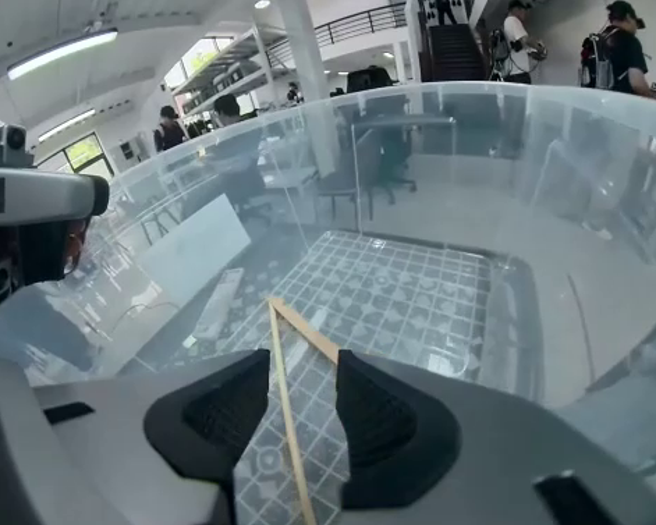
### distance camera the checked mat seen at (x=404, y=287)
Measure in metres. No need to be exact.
0.35 m.

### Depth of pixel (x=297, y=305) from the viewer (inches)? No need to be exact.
15 in.

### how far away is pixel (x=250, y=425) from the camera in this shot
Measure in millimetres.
76 mm.

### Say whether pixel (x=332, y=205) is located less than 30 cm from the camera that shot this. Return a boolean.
False

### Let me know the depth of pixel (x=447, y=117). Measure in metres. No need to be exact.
0.26 m.

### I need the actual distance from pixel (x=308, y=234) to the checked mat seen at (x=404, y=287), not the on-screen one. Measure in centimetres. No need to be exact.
24 cm.

